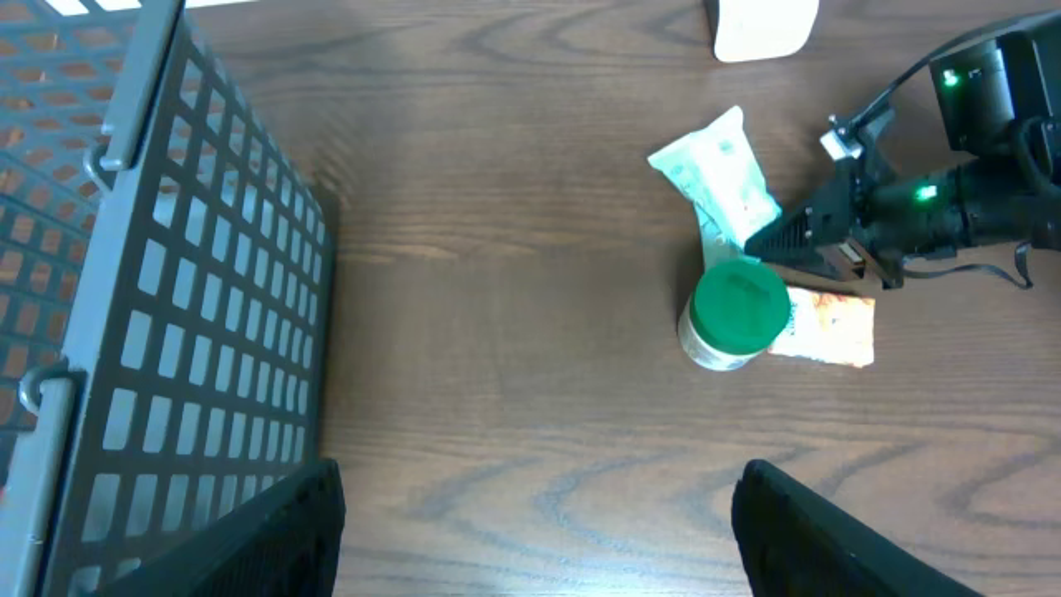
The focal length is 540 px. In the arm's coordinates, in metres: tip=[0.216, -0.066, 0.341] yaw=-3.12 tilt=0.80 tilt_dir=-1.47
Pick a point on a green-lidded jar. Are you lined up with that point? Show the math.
Green-lidded jar: at (738, 307)
Going straight down, the gripper lands at: (568, 492)
Gap right in the image ~ 0.120 m
Gap up in the image ~ 0.120 m
Image right, in the arm's axes = (cos(yaw), sin(yaw)) = (cos(-3.12), sin(-3.12)) = (-1.000, -0.022)
Image up, in the arm's axes = (-sin(yaw), cos(yaw)) = (0.022, -1.000)
Move = gap right * image right + gap up * image up = 0.120 * (-1.000, -0.022) + 0.120 * (0.022, -1.000) = (-0.117, -0.123) m
New position = tip + move = (0.216, -0.066) + (-0.117, -0.123) = (0.099, -0.189) m
Length of the move = sqrt((-0.117)**2 + (-0.123)**2) = 0.170 m
Lined up (within 0.02 m)? 0.170 >= 0.02, so no
